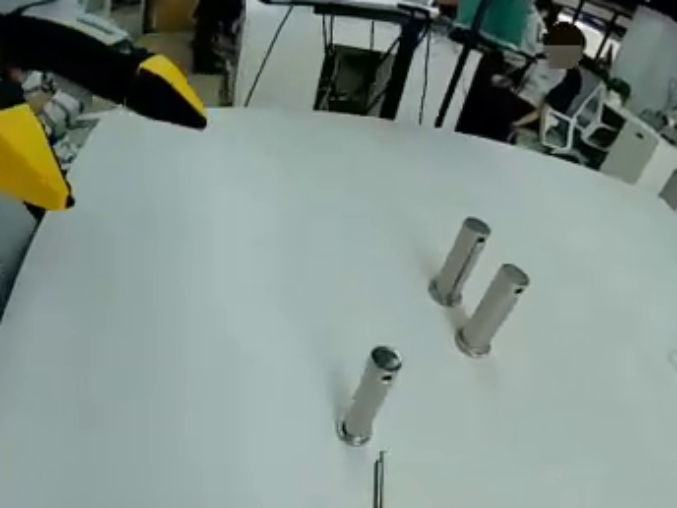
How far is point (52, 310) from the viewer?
0.222 metres

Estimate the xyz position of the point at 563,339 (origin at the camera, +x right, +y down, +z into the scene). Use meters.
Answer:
(0.183, 0.062, 0.299)

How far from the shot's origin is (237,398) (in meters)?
0.205

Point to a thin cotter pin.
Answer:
(378,491)

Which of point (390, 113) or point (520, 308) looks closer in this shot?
point (520, 308)

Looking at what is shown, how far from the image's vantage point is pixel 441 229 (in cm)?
38.1

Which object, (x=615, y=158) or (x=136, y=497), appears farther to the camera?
(x=615, y=158)

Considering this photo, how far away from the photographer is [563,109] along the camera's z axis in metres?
2.149

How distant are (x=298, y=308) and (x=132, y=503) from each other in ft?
0.510

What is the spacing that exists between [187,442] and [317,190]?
26.2cm

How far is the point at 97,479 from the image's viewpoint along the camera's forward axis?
15.2cm

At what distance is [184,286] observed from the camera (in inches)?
10.24

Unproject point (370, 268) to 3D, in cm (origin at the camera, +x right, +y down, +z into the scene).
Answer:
(2.4, 1.1, 31.2)

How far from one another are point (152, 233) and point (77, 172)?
148 mm

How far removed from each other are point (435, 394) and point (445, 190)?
0.900 ft

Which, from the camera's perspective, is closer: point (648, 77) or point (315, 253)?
point (315, 253)

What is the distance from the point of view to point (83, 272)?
0.253 meters

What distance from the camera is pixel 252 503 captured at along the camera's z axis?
162 mm
